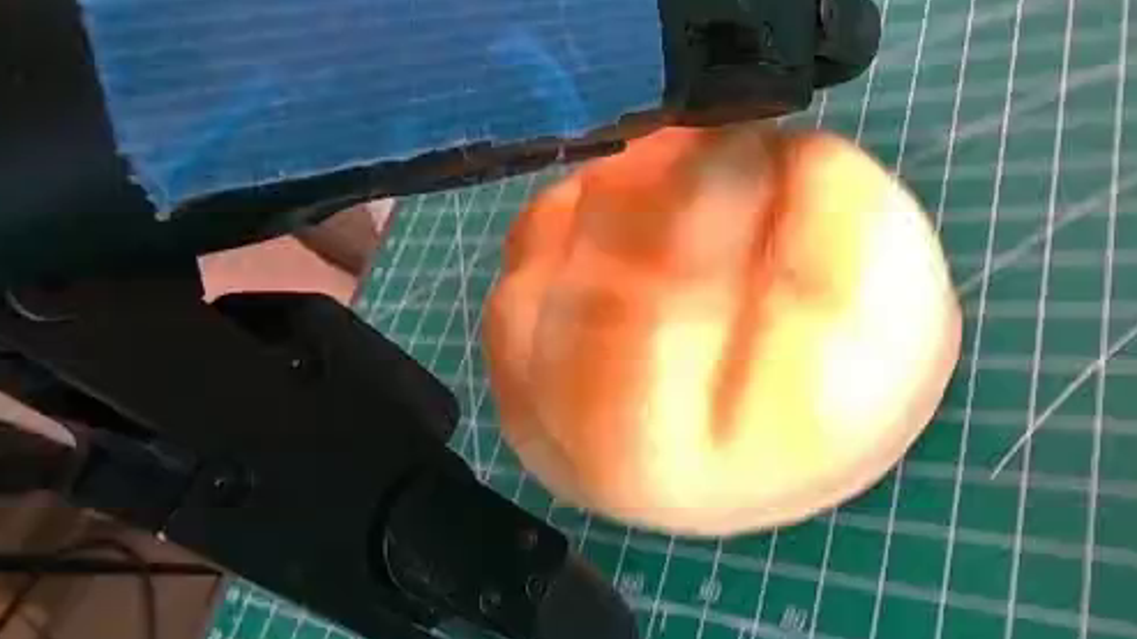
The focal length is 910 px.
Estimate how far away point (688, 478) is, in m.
0.131
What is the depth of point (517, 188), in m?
0.235
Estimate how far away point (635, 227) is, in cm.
13.7
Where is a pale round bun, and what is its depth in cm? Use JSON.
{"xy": [723, 314], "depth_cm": 12.8}
